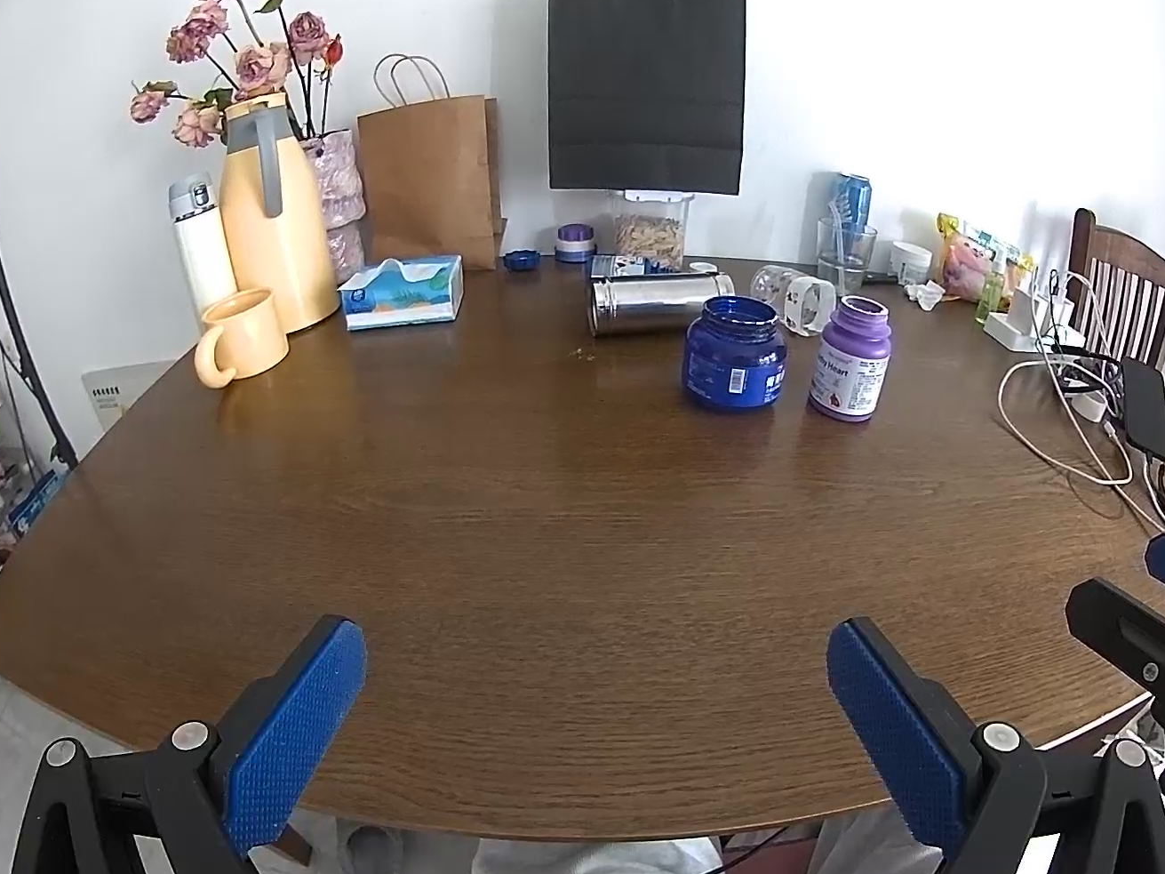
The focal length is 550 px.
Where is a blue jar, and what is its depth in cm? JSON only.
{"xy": [734, 354], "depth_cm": 41.4}
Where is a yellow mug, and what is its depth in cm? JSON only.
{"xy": [241, 338], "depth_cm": 48.9}
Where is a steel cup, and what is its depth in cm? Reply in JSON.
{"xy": [658, 302], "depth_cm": 53.5}
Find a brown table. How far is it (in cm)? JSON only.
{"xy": [554, 536], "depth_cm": 34.0}
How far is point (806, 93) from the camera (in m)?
0.648
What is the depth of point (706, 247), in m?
0.820
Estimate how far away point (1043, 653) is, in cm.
24.4
